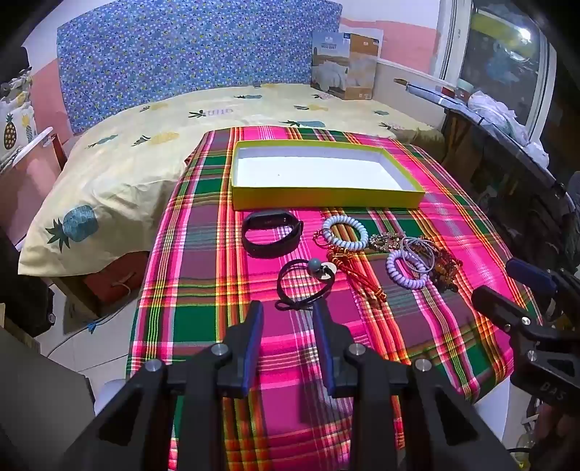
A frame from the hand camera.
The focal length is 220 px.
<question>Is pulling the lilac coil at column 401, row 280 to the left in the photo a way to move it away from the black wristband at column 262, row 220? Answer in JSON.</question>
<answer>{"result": "no"}</answer>
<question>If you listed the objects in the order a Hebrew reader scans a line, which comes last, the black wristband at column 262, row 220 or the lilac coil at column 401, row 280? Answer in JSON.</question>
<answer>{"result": "the black wristband"}</answer>
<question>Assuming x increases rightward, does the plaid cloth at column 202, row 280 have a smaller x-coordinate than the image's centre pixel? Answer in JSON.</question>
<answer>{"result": "yes"}</answer>
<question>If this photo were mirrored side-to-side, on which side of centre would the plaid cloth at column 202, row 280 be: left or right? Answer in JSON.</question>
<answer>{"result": "right"}</answer>
